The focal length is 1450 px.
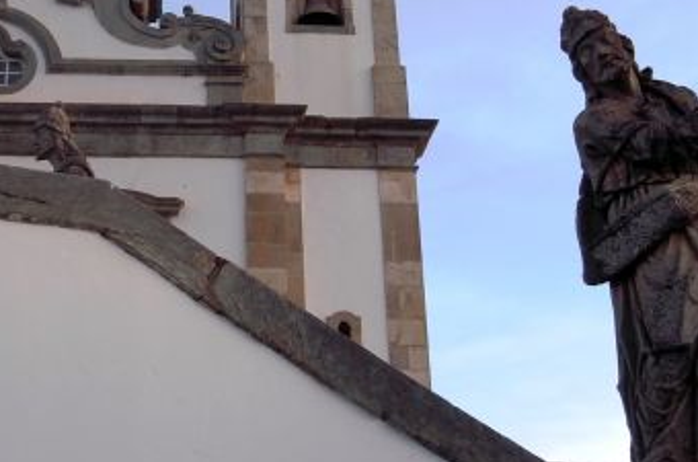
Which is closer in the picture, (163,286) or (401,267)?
(163,286)

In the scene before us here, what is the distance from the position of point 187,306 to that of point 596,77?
1859 millimetres

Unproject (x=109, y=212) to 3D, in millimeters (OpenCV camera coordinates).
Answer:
(-791, -60, 4778)

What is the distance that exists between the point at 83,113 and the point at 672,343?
10.5m

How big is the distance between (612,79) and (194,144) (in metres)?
9.59

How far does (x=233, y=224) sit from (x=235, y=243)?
8.0 inches

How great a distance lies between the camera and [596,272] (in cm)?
530

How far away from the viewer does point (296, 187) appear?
14.9 meters

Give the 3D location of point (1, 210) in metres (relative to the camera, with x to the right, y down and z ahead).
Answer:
(-1.15, -0.07, 4.74)

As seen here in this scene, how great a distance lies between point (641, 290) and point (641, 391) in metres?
0.34

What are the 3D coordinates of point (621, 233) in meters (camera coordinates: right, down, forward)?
(0.96, 0.00, 5.19)

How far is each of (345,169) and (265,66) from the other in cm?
163

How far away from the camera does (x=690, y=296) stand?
4.97 m

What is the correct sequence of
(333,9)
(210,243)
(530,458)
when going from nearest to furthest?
(530,458), (210,243), (333,9)

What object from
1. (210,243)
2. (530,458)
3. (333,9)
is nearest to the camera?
(530,458)

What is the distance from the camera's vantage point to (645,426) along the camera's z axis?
16.6 ft

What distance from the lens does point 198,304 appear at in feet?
15.4

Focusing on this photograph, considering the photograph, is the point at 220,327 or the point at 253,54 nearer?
the point at 220,327

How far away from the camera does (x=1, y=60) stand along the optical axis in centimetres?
1541

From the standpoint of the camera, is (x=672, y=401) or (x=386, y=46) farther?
(x=386, y=46)

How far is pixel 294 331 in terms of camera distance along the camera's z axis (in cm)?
470

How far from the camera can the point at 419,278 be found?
14.6 metres

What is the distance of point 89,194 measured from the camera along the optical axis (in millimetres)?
4805
